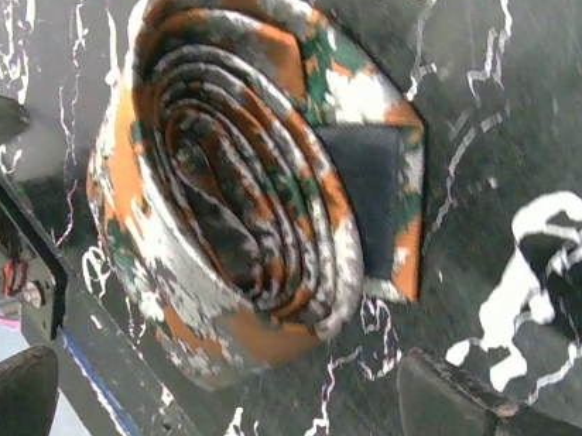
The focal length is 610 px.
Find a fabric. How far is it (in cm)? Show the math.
Position in the image: (219, 202)
Edge pixels: (101, 234), (399, 93)
Apparent size = √((399 - 101)² + (234 - 93)²) = 330 px
Real size ≈ 10.5 cm
Distance = focal length × real size / apparent size = 610 × 10.5 / 330 = 19.4 cm
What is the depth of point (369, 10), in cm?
17.8
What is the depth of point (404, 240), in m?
0.187
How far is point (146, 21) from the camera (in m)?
0.169
